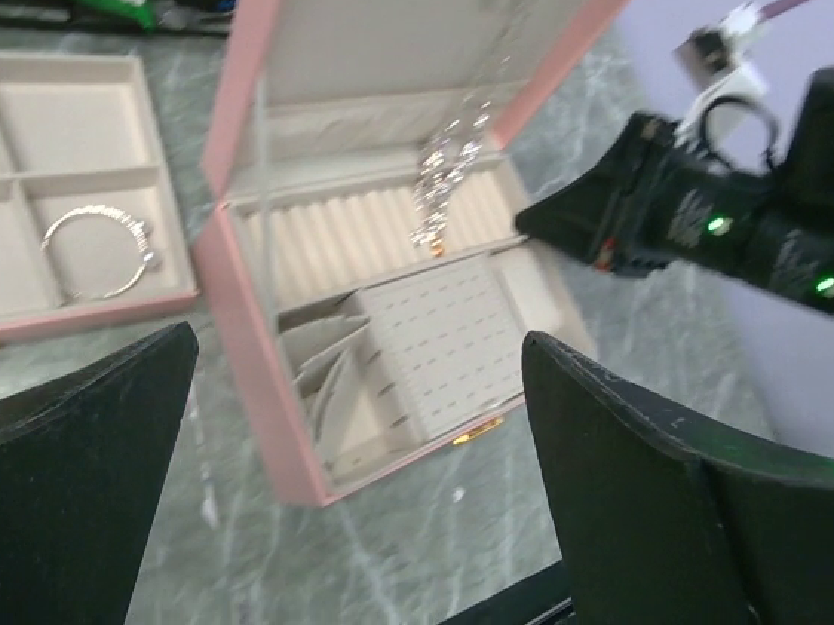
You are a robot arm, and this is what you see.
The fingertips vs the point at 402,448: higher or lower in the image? higher
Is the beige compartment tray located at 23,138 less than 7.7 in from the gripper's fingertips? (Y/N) N
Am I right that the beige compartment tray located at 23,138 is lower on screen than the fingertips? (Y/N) N
